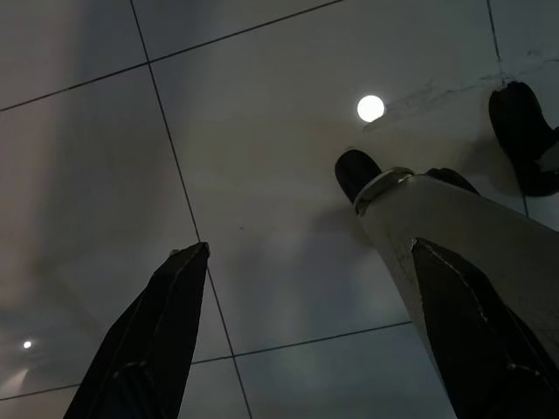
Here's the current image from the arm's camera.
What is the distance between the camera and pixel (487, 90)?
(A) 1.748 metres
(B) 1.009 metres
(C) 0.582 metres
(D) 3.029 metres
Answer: C
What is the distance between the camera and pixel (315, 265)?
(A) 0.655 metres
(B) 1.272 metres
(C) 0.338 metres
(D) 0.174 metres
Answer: A
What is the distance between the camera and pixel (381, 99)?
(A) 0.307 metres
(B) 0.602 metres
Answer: B
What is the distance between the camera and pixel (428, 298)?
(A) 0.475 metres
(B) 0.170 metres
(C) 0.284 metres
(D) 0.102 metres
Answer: D
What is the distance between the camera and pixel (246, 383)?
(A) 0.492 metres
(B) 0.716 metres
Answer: B
